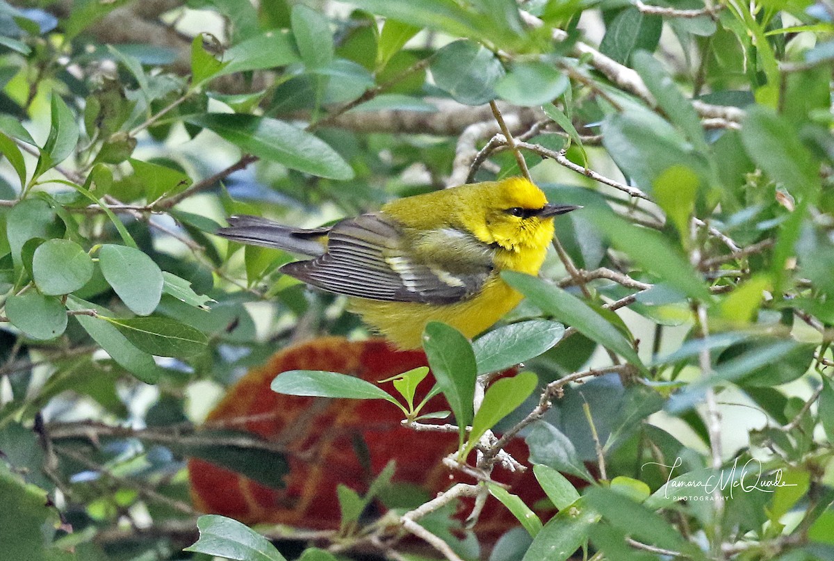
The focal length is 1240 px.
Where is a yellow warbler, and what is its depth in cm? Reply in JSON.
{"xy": [422, 256], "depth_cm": 41.2}
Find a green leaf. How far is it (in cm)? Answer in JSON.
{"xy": [276, 142], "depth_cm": 32.1}
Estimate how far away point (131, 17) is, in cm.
40.7
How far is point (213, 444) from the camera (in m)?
0.338
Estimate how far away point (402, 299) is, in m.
0.404
